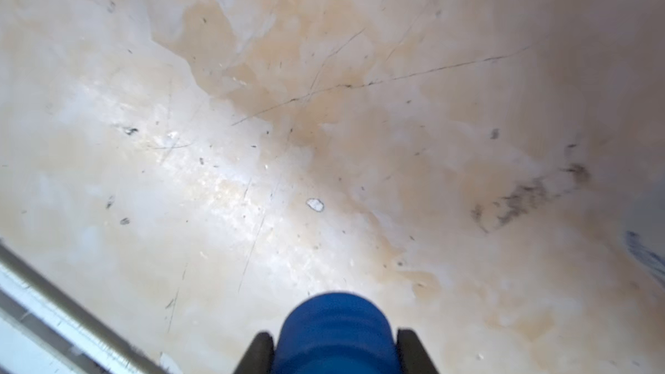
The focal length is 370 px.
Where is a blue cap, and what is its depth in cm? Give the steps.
Location: (334, 355)
Edges: (272, 367), (399, 367)
Apparent size = 399 - 272 = 127 px
Real size ≈ 2.8 cm
Depth = focal length × real size / apparent size = 370 × 2.8 / 127 = 8.2 cm
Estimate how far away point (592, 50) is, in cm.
17.1
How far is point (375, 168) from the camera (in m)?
0.172
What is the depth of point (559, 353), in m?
0.192
